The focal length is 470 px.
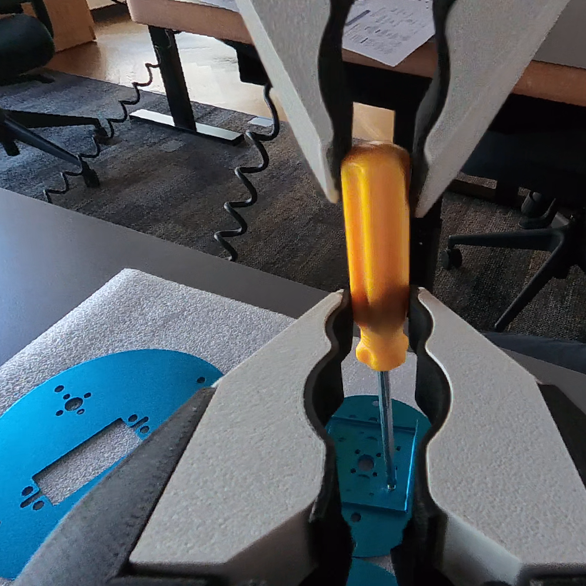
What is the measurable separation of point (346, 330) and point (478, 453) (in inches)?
2.30

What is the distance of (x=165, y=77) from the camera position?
7.069 feet

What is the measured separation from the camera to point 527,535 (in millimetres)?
59

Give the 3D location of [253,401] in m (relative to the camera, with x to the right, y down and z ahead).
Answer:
(-0.007, 0.021, 0.093)

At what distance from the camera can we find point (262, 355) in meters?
0.107

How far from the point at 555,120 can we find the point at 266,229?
4.071 ft

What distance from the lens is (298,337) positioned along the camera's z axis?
0.111m

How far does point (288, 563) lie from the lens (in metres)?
0.068

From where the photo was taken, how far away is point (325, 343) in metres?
0.108

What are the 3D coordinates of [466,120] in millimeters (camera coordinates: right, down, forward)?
(38, -37, 102)

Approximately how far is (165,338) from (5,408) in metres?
0.081

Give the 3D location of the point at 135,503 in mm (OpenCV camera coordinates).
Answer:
(-23, 33, 76)

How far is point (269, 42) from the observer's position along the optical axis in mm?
104

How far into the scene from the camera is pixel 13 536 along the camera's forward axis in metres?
0.208

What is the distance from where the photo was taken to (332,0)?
0.311ft
